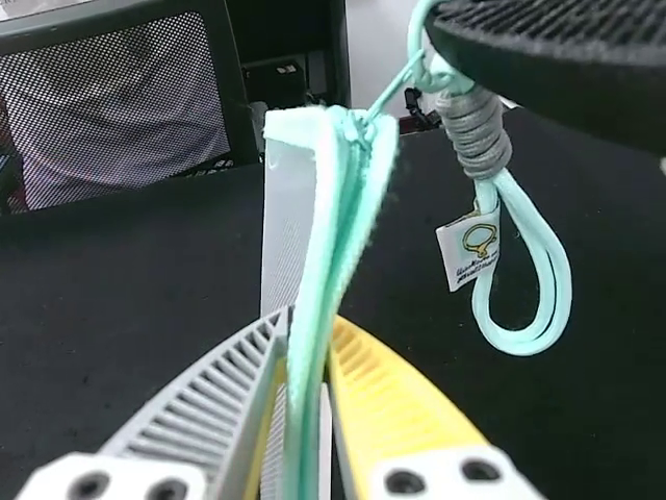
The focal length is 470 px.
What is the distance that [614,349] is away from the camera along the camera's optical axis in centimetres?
31.6

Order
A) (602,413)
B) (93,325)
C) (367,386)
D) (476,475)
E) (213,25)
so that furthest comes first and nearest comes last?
(213,25), (93,325), (602,413), (367,386), (476,475)

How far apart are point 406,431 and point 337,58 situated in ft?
5.055

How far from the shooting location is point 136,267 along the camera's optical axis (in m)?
0.415

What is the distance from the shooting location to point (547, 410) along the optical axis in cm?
28.9

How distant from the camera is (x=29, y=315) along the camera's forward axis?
1.263 feet

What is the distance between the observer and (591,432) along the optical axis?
10.92 inches

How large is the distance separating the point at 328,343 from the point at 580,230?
1.176ft

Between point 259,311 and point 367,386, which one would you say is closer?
point 367,386

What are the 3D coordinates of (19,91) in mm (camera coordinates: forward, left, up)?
(571, 364, 185)

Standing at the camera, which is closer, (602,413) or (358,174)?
(358,174)

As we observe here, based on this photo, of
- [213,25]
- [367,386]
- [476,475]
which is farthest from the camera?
[213,25]

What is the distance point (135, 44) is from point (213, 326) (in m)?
0.377

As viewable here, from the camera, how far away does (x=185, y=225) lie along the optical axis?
450 mm

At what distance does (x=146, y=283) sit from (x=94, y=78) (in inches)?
12.53

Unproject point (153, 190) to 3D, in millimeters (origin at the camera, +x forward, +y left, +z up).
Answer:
(498, 177, 57)

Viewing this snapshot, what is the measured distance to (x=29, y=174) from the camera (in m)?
0.656

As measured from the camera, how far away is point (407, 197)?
1.481 ft

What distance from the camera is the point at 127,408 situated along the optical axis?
0.314 m

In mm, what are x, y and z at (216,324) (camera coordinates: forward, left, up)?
(359, 79, -60)

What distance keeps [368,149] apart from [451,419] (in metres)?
0.065

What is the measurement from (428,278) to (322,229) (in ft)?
0.912
